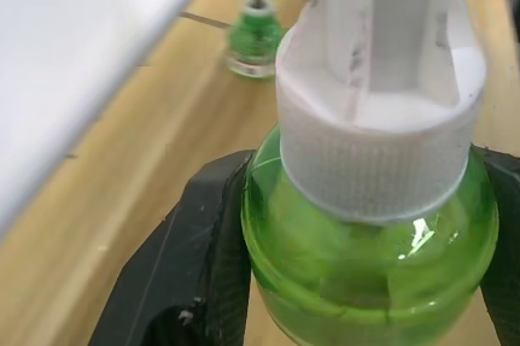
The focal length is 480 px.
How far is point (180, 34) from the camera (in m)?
0.391
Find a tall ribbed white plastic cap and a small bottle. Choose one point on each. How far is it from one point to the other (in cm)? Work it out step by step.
Tall ribbed white plastic cap: pixel (383, 66), depth ~ 5.5 cm
Small bottle: pixel (256, 33), depth ~ 33.9 cm
Offset across the image ~ 7.6 cm
Depth offset = 33.9 - 5.5 = 28.4 cm
Total distance = sqrt(offset across the image**2 + depth offset**2) = sqrt(7.6**2 + 28.4**2) = 29.4 cm
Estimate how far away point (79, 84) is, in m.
0.306
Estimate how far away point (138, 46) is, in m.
0.368
